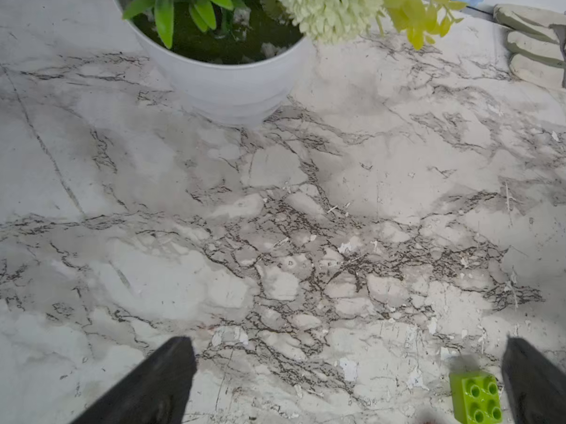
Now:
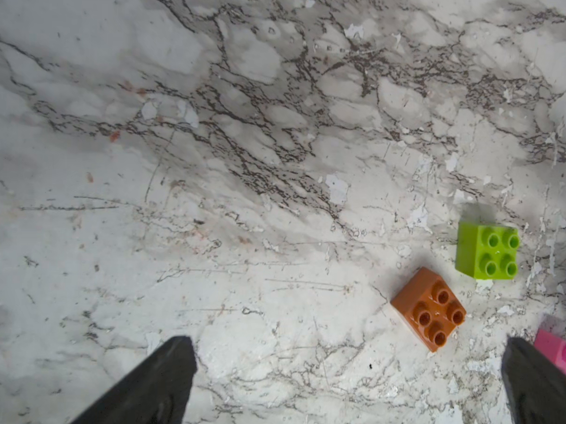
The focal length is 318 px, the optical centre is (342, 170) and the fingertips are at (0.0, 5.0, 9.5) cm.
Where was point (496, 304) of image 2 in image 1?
out of view
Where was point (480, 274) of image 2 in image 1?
out of view
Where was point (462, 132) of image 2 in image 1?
[436, 299]
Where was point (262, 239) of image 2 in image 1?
[298, 423]
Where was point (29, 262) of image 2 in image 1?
out of view
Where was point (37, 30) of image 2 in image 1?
[149, 303]
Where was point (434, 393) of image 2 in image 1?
out of view
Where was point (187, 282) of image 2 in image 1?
out of view
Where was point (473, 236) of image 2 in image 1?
[460, 388]
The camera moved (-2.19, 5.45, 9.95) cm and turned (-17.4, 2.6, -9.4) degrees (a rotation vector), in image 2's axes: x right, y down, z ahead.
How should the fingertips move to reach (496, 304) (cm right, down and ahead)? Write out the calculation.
Match in image 1: out of view, so can't triangulate
Depth ≈ 22.8 cm
Right of the camera ≈ 11.0 cm
Down from the camera ≈ 9.0 cm
From the fingertips = (right, down, depth) - fingertips = (11.0, 9.0, 22.8) - (0.0, 5.0, 9.5) = (11.0, 4.0, 13.3) cm
If I closed now, would that point be between the fingertips? no
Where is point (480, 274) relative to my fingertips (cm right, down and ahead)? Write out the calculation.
Match in image 1: out of view, so can't triangulate
Depth ≈ 20.1 cm
Right of the camera ≈ 8.7 cm
Down from the camera ≈ 6.1 cm
From the fingertips = (right, down, depth) - fingertips = (8.7, 6.1, 20.1) - (0.0, 5.0, 9.5) = (8.7, 1.1, 10.6) cm
If I closed now, would that point be between the fingertips? no
